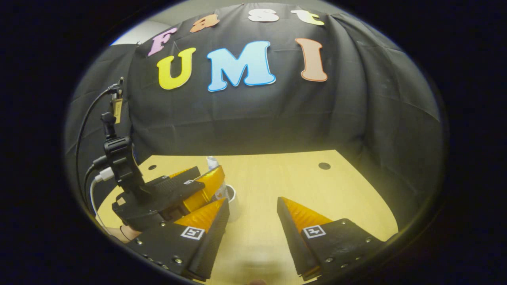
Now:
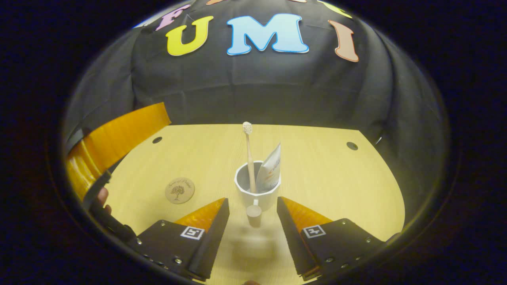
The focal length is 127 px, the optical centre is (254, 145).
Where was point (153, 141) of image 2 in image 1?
[149, 168]
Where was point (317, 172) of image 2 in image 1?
[283, 193]
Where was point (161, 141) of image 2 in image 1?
[156, 169]
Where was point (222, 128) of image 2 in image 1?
[205, 159]
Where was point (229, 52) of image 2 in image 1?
[209, 88]
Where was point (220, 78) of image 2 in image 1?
[203, 114]
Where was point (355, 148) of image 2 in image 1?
[328, 167]
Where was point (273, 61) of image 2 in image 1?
[245, 95]
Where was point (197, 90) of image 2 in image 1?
[185, 125]
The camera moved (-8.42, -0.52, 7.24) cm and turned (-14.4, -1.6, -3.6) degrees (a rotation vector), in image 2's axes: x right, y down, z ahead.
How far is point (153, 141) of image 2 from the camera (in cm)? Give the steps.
Match in image 1: (149, 168)
Lens distortion: too large to triangulate
Depth by eye: about 45.6 cm
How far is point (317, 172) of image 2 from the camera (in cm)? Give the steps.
Match in image 1: (283, 193)
Lens distortion: too large to triangulate
Depth by eye: about 31.3 cm
